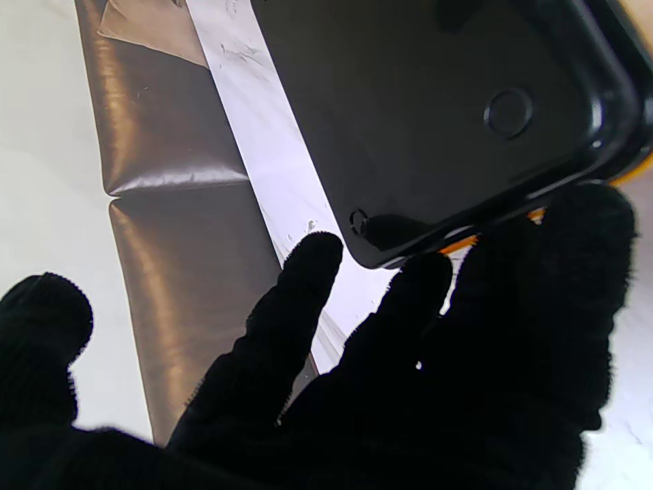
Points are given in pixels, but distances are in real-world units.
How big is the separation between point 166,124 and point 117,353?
30.5cm

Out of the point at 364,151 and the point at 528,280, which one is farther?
the point at 364,151

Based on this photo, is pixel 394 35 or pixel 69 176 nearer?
pixel 394 35

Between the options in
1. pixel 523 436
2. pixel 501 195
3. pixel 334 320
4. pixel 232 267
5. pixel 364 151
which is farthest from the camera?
pixel 232 267

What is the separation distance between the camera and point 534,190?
0.10 m

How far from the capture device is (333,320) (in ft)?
1.23

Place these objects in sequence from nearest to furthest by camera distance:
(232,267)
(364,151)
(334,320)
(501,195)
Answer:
(501,195), (364,151), (334,320), (232,267)

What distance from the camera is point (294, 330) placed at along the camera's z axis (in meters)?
0.12

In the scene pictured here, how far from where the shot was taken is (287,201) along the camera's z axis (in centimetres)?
41.1

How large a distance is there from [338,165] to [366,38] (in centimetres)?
4.9

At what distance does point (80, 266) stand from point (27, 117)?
0.657 ft

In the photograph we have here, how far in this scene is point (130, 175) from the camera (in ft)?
1.41

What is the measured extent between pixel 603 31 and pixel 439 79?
0.04 metres

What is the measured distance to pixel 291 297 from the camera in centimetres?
12.8

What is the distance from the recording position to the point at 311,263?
0.14 meters

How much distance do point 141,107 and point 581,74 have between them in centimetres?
52.1

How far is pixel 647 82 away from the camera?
8.7 cm

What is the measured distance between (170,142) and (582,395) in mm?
503

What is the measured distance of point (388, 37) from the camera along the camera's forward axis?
131 millimetres

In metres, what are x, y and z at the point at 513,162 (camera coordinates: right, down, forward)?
(0.049, -0.022, 0.105)

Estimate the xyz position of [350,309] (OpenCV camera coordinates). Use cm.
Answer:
(2.1, 5.9, 34.1)

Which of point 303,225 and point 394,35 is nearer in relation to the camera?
point 394,35

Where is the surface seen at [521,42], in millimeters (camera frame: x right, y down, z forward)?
(48, -50, 98)
